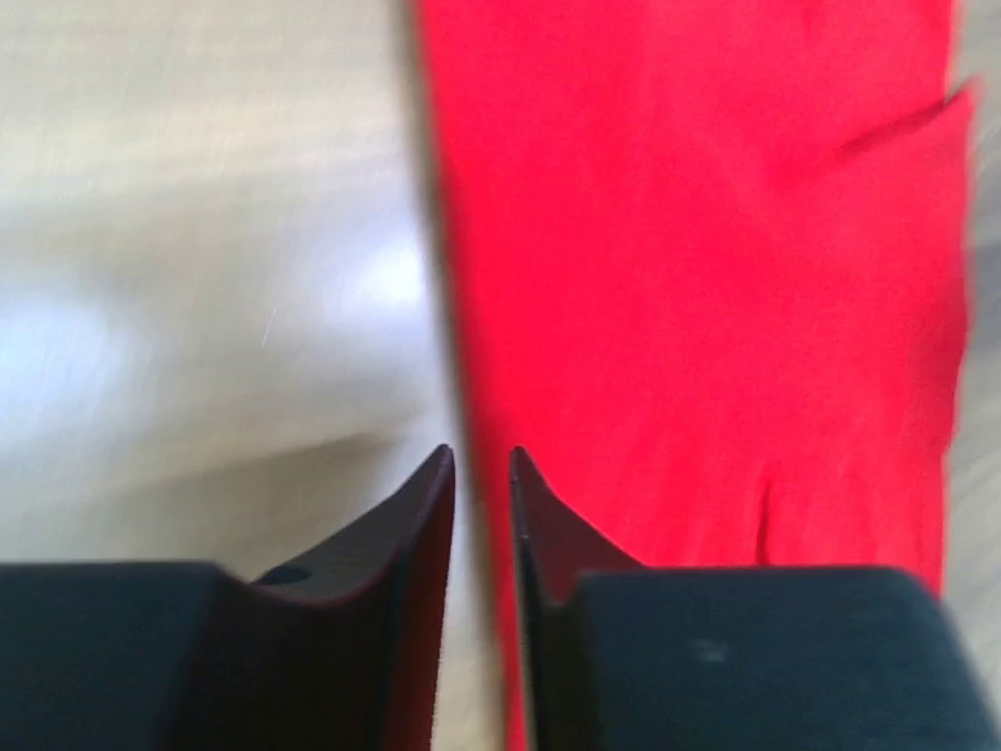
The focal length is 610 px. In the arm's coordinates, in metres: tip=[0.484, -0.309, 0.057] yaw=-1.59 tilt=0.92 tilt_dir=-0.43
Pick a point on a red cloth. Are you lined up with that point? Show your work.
Red cloth: at (707, 196)
Spot straight below the gripper: (432, 442)
Offset right in the picture ~ 0.094 m
Offset up in the picture ~ 0.078 m
Picture right, in the arm's axes = (cos(yaw), sin(yaw)) = (cos(-1.59), sin(-1.59)) = (-0.019, -1.000)
Picture up, in the arm's axes = (-sin(yaw), cos(yaw)) = (1.000, -0.019)
Move = offset right * picture right + offset up * picture up = 0.094 * (-0.019, -1.000) + 0.078 * (1.000, -0.019) = (0.076, -0.095) m
New position = tip + move = (0.484, -0.309) + (0.076, -0.095) = (0.560, -0.404) m
Length of the move = sqrt(0.076**2 + (-0.095)**2) = 0.122 m
Lined up (within 0.02 m)? 0.122 >= 0.02, so no
